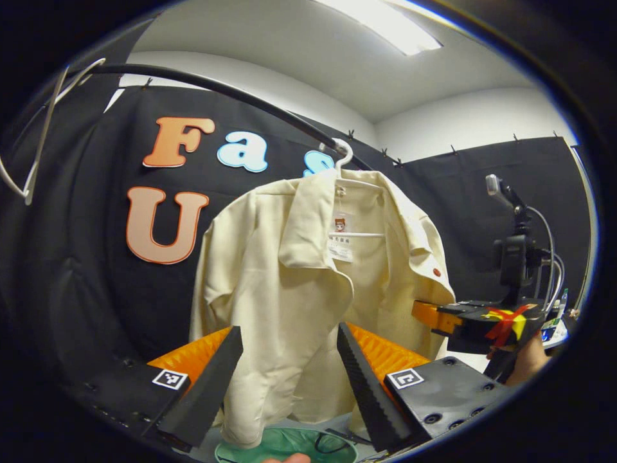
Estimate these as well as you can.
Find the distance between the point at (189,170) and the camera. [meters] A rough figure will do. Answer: ~0.70 meters
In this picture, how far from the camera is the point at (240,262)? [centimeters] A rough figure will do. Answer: ~27 centimeters
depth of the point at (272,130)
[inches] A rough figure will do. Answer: ~38 inches
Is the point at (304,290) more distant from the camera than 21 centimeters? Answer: yes
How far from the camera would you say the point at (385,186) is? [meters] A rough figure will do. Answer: ~0.32 meters
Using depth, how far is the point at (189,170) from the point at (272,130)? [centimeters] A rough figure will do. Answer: ~50 centimeters
